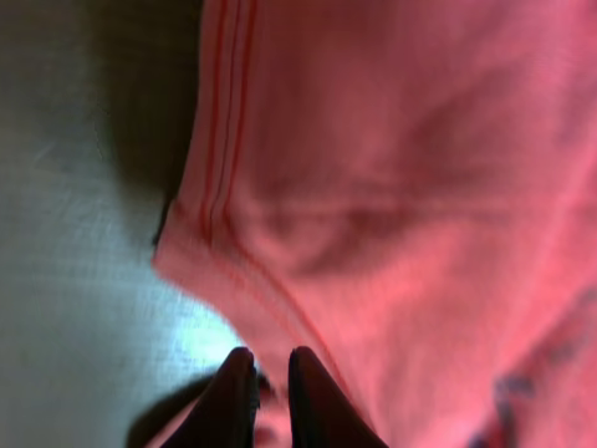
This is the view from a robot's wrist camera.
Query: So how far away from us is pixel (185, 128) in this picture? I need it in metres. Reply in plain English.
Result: Pixel (185, 128) lies at roughly 0.106 m from the camera.
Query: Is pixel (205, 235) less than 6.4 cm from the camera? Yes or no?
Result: No.
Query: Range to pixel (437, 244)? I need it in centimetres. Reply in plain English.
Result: The range from the camera to pixel (437, 244) is 12.5 cm.
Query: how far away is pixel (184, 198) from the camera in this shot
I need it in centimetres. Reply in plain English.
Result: Pixel (184, 198) is at a depth of 11.0 cm.
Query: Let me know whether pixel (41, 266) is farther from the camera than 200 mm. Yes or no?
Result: No.
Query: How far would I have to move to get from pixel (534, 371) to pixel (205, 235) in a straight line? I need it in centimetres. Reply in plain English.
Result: distance from pixel (534, 371) to pixel (205, 235) is roughly 13.0 cm
